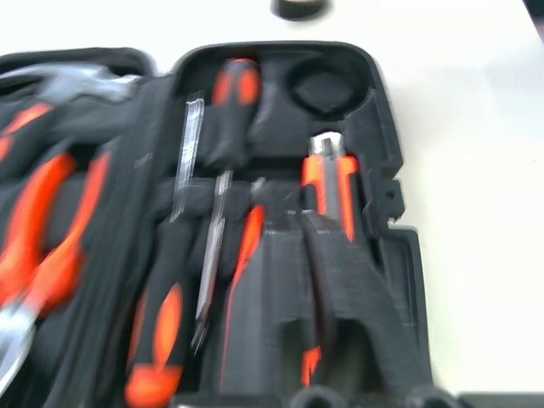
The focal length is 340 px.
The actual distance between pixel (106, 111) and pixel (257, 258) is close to 204mm.
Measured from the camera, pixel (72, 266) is 172mm away.
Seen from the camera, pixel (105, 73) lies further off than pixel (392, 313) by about 187mm.
